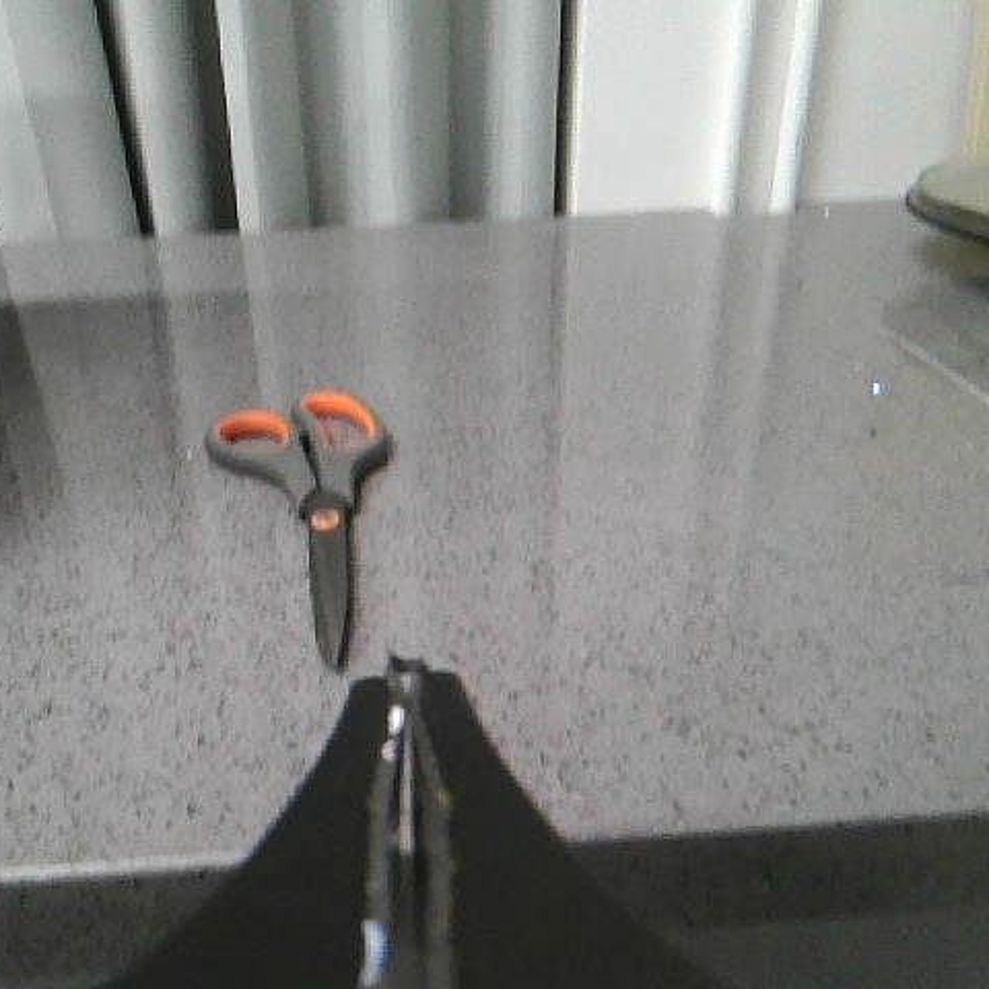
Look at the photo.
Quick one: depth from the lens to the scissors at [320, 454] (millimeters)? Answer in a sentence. The scissors at [320, 454] lie at roughly 436 millimeters from the camera.
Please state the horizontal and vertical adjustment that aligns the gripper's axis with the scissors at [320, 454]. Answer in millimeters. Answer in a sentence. To center the scissors at [320, 454] on the tool axis, the gripper moves 34 millimeters to the left and 75 millimeters down.
